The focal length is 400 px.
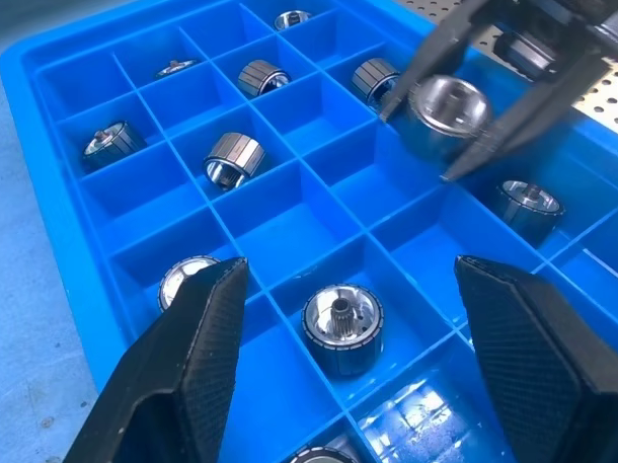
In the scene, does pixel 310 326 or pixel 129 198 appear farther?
pixel 129 198

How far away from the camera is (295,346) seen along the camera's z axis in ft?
0.564

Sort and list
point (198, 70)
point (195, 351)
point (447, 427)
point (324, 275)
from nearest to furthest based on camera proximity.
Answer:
point (195, 351)
point (447, 427)
point (324, 275)
point (198, 70)

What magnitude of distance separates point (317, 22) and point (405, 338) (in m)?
0.229

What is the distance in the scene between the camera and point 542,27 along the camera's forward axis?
165 mm

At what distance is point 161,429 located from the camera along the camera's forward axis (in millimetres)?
60

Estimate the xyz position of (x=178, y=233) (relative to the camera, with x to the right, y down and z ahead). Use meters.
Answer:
(-0.063, 0.001, 0.194)

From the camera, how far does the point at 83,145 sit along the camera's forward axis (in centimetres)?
24.4

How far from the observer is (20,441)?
6.80 inches

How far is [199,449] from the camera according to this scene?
6.5 cm

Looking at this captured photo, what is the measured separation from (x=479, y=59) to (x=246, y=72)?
141 mm

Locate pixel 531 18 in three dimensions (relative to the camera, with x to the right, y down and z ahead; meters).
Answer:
(0.095, -0.091, 0.167)

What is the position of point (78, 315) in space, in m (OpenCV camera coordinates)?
(-0.085, 0.031, 0.144)

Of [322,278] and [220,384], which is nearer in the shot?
[220,384]

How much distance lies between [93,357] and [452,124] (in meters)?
0.162

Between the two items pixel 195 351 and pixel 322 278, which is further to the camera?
pixel 322 278

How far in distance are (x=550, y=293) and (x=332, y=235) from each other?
0.145 meters

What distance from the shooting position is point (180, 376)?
0.197ft

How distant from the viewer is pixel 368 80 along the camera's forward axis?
9.82 inches

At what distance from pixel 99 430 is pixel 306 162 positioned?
172 mm

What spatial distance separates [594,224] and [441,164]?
7.4 centimetres

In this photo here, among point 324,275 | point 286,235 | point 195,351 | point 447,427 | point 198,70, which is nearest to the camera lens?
point 195,351

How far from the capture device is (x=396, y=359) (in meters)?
0.177
